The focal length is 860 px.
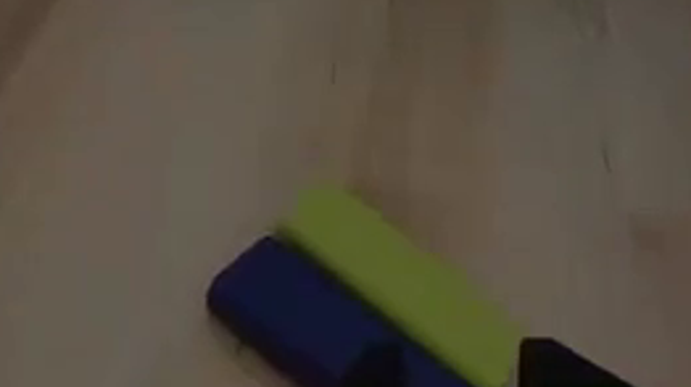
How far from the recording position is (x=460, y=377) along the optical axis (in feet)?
0.707

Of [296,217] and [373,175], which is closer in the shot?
[296,217]

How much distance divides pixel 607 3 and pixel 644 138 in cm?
8.3

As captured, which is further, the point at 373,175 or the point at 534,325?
the point at 373,175

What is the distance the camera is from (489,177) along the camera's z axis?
0.283m

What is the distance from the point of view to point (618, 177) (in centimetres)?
29.6

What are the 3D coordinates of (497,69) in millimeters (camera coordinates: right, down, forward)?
(58, -47, 324)

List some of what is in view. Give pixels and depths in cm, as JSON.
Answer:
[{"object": "purple block", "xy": [330, 333], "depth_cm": 21.5}, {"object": "yellow-green block", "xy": [404, 283], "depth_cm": 23.0}]

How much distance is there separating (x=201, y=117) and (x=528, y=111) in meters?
0.118

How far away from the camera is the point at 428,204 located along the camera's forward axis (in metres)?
0.271

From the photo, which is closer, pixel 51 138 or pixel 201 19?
pixel 51 138

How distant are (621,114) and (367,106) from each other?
10.0 centimetres

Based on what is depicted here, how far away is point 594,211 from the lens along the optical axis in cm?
28.3

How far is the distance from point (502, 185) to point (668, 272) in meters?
0.061

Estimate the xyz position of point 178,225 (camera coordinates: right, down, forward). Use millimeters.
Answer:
(-47, 9, 246)

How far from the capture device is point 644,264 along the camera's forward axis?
271 mm

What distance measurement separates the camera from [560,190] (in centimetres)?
28.6

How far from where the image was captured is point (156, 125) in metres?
0.270
